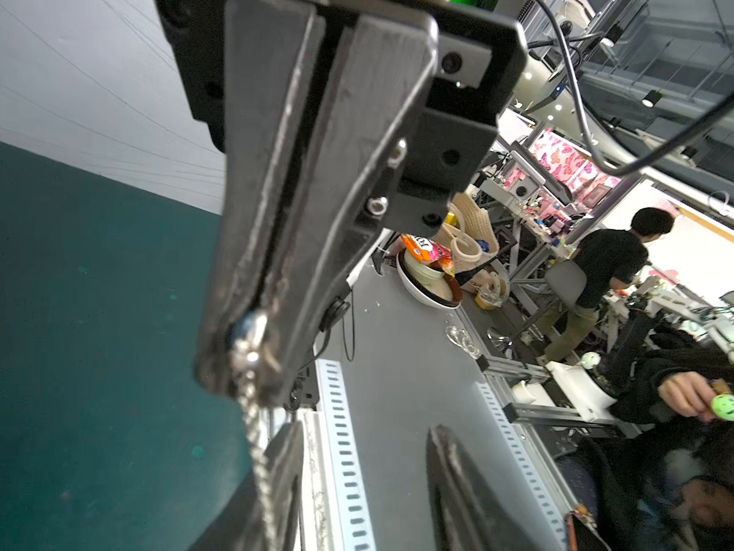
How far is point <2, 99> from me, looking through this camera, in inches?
Point <2, 99> sits about 17.7 in away.
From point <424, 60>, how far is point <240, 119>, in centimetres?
The distance is about 4.1 cm.
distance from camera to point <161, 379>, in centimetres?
Somewhere near 34.1 cm.
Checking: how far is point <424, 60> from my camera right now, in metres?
Somewhere near 0.066 m.
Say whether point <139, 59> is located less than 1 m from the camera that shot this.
yes
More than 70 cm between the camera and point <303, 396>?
no
